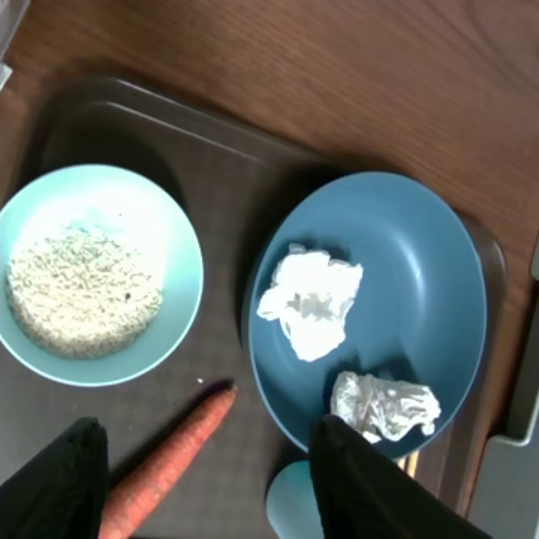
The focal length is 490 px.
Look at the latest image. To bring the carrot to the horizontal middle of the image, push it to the right.
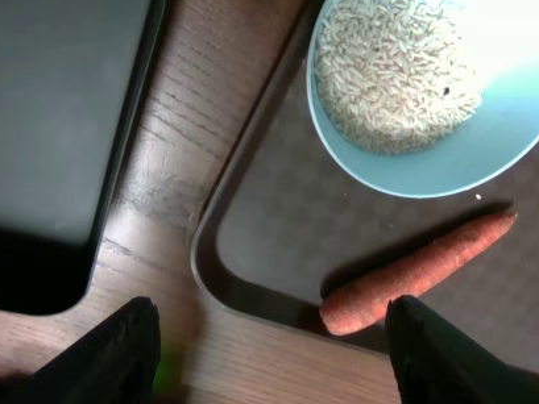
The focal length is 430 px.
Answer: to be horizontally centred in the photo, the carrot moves left.
